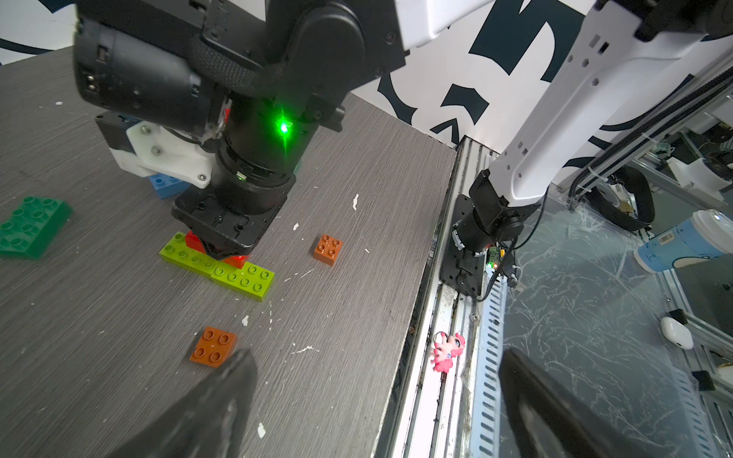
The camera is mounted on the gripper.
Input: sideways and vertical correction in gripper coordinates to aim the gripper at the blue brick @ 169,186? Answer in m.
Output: left 0.275 metres; down 0.030 metres
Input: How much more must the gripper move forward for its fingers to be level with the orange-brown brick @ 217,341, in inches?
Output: about 4.9 inches
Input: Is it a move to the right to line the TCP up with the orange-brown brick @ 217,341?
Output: nope
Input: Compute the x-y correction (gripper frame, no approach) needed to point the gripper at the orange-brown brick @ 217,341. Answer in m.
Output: left 0.164 metres; down 0.141 metres
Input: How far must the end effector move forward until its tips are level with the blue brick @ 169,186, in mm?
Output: about 265 millimetres
